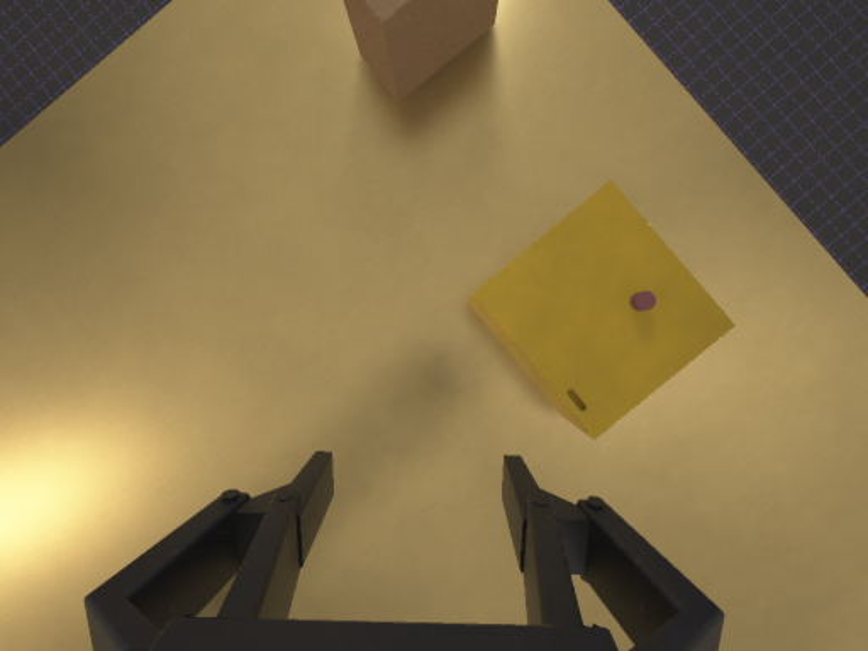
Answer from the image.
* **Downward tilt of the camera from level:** 88 deg
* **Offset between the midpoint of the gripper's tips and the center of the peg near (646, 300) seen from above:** 15 cm
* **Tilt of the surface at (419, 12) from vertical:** 0 deg
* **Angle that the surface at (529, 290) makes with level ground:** 0 deg
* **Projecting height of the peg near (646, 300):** 1 cm
